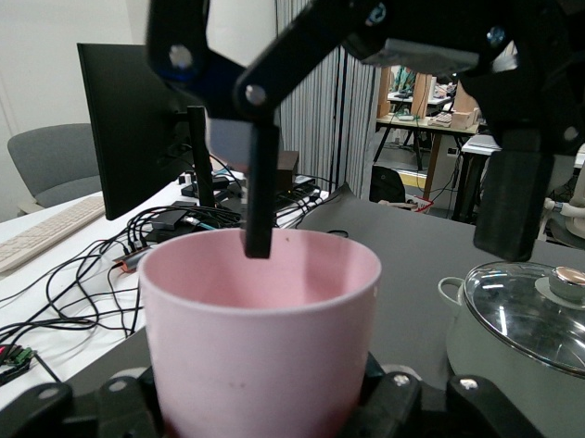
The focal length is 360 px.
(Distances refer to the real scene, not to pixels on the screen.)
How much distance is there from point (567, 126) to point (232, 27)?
2.251 m

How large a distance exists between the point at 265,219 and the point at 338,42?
0.194 ft

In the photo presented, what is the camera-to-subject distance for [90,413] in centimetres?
10.0

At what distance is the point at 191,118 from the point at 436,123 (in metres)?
1.986

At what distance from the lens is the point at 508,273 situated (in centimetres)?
53.1

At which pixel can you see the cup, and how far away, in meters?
[260,334], 0.075 meters

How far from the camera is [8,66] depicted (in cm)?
180.7

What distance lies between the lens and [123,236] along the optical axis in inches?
37.25

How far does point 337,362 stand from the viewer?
0.280 feet

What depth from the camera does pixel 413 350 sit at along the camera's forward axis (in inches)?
23.45

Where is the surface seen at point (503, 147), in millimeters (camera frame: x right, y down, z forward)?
(97, -33, 164)

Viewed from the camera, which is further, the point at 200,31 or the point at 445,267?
the point at 445,267

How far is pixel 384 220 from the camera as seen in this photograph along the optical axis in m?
1.047

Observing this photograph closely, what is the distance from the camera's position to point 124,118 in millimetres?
702

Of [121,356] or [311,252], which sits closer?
[311,252]

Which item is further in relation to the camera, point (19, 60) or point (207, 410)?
point (19, 60)

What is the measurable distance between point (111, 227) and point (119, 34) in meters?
1.799

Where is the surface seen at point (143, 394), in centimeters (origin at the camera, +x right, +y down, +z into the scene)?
(-4.3, 5.1, 10.3)
